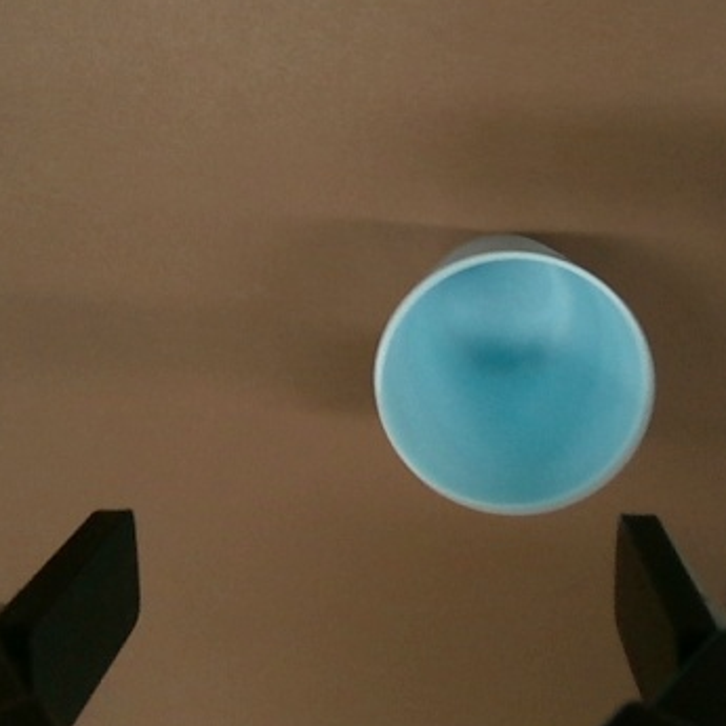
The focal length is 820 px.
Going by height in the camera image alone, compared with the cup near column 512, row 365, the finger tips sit lower.
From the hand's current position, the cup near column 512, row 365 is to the right.
